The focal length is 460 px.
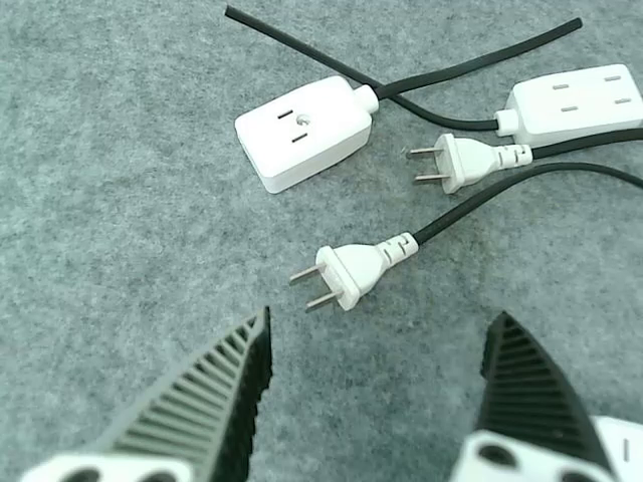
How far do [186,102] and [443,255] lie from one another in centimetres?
11.0

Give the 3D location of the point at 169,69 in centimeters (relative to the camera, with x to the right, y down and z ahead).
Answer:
(-5.4, -6.3, 17.5)

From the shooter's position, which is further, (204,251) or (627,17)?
(627,17)

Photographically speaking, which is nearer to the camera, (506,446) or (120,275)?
(506,446)

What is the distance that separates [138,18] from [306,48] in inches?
2.64

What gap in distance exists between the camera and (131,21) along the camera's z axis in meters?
0.180

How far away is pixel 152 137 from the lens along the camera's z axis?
0.167 metres

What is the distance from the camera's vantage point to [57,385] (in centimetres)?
14.1

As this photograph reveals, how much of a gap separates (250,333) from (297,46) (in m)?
0.124

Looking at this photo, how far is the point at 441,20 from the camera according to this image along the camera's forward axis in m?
0.196

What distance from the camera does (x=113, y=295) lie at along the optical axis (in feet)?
0.492

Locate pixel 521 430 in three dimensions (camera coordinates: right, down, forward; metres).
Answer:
(0.039, 0.036, 0.086)

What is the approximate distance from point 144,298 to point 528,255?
136mm

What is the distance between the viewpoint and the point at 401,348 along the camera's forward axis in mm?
154

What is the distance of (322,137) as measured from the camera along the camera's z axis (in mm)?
157

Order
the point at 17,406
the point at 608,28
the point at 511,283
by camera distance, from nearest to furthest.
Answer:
1. the point at 17,406
2. the point at 511,283
3. the point at 608,28

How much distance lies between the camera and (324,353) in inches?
5.94

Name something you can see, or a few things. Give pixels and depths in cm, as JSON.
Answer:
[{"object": "single socket", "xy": [301, 131], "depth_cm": 15.7}, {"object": "long socket", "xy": [578, 100], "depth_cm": 17.1}]
